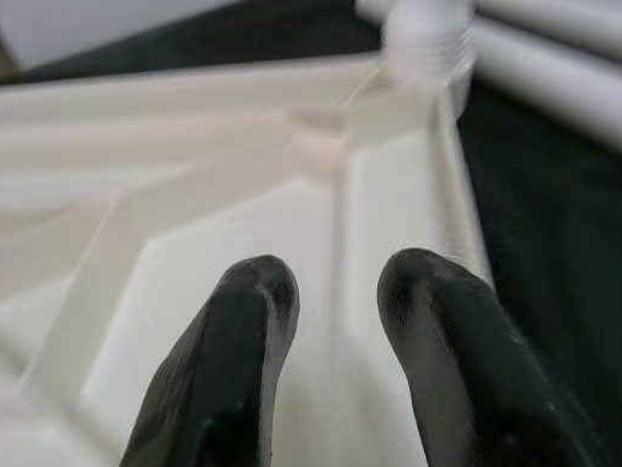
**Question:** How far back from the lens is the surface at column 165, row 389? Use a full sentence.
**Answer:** The distance between the lens and the surface at column 165, row 389 is 0.062 m.

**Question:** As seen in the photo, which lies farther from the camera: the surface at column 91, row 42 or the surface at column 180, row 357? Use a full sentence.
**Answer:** Seen from the camera, of the surface at column 91, row 42 and the surface at column 180, row 357 the further one is the surface at column 91, row 42.

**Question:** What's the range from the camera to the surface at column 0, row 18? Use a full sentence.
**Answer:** From the lens, the surface at column 0, row 18 is about 0.392 m away.

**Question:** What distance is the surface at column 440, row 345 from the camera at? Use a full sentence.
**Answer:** The surface at column 440, row 345 appears at a camera distance of 0.070 m.

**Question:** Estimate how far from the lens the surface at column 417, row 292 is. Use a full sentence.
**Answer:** From the viewpoint of this photo, the surface at column 417, row 292 is 0.081 m away.

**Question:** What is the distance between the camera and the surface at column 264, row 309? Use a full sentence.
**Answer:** From the lens, the surface at column 264, row 309 is about 0.073 m away.

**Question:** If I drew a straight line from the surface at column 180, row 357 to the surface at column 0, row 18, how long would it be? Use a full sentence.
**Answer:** The actual distance between the surface at column 180, row 357 and the surface at column 0, row 18 is close to 0.448 m.

